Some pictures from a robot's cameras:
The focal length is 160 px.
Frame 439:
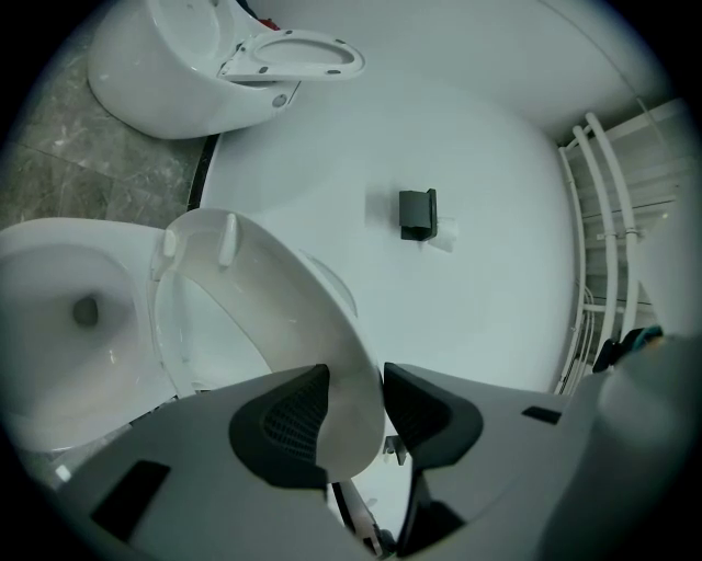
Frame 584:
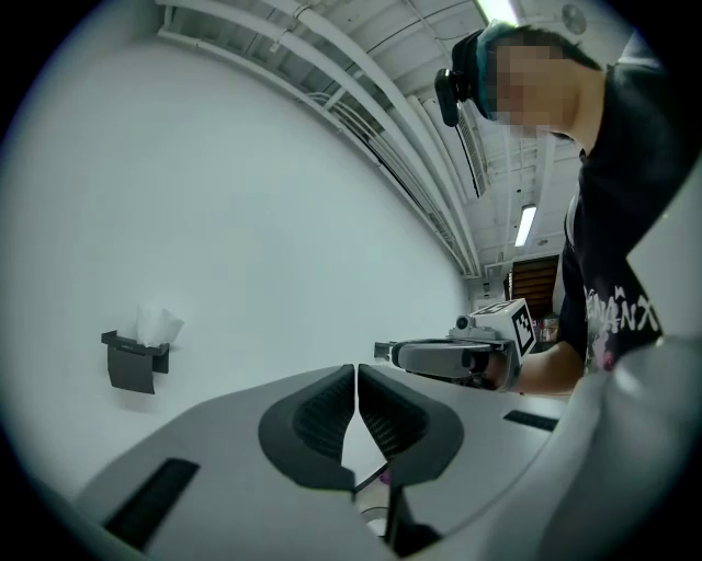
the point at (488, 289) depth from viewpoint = 3735 mm
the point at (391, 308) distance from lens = 1167 mm
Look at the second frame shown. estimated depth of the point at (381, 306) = 1080 mm
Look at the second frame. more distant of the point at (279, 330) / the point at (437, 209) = the point at (437, 209)
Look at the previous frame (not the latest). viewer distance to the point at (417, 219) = 514 mm
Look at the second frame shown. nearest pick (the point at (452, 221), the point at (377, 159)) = the point at (377, 159)
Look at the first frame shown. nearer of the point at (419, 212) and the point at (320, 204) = the point at (419, 212)
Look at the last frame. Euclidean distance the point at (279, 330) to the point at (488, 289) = 5046 mm
